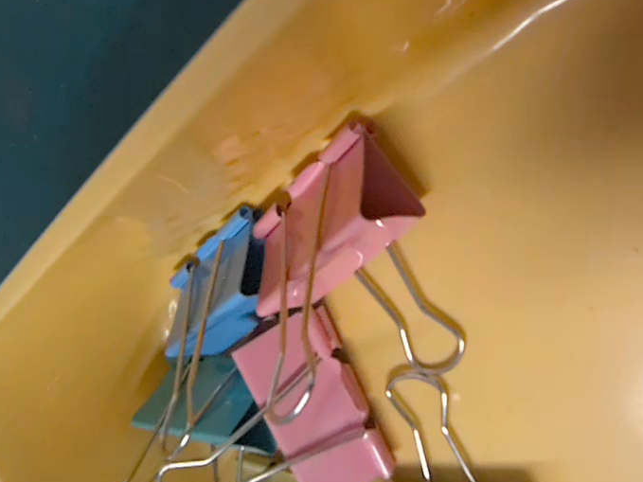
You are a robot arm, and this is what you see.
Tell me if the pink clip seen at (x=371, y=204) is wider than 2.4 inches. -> nope
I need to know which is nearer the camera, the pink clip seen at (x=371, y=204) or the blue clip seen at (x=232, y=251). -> the pink clip
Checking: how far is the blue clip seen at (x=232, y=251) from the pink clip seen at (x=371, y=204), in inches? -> approximately 2.1 inches
